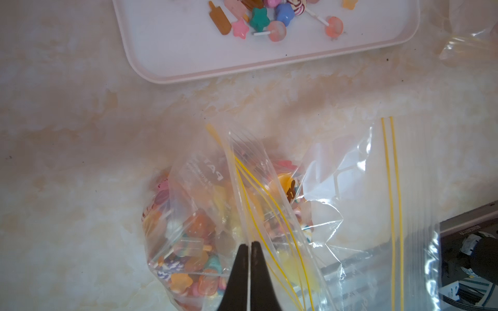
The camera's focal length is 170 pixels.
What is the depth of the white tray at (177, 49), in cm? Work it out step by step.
True size ≈ 36.4 cm
Edges: (123, 41), (404, 41)
Apparent size = 404 - 123 = 281 px
Depth = focal length × true size / apparent size = 170 × 36.4 / 281 = 22.0 cm
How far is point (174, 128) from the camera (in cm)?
21.0
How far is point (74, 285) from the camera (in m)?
0.20
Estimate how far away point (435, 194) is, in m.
0.28
